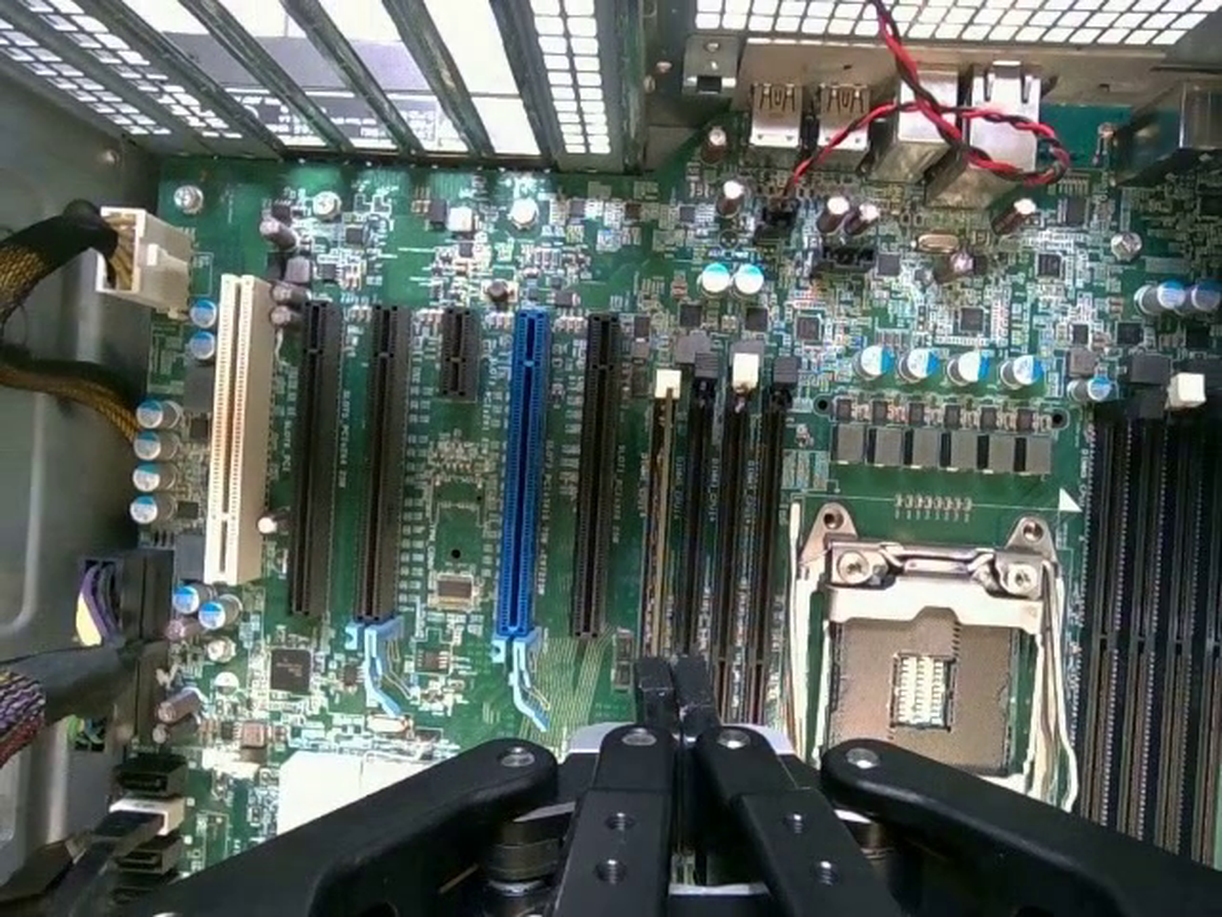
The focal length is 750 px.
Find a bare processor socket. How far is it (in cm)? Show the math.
Position in the image: (927, 660)
Opposite edges: (823, 638), (1050, 651)
Span in the image = √((1050 − 823)² + (651 − 638)²) = 227 px
Actual span ≈ 6.1 cm
Depth = focal length × actual span / span in the image = 750 × 6.1 / 227 = 20.2 cm
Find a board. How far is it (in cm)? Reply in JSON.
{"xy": [554, 688], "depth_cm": 21.7}
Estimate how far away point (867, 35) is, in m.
0.17
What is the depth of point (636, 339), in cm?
21.5
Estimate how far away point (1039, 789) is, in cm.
20.8
